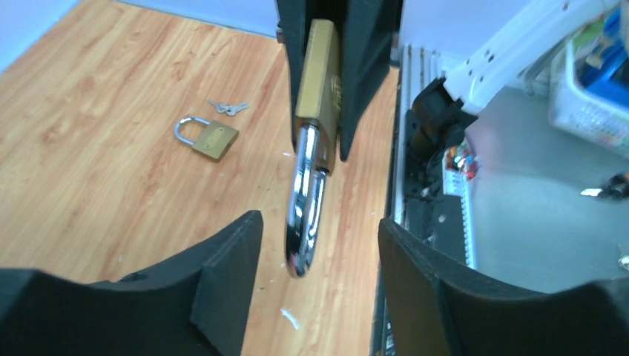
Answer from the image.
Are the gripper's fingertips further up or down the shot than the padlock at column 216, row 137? Down.
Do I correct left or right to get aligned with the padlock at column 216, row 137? Left.
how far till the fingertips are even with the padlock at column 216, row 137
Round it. 31 centimeters.
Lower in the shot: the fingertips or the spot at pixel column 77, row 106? The fingertips.
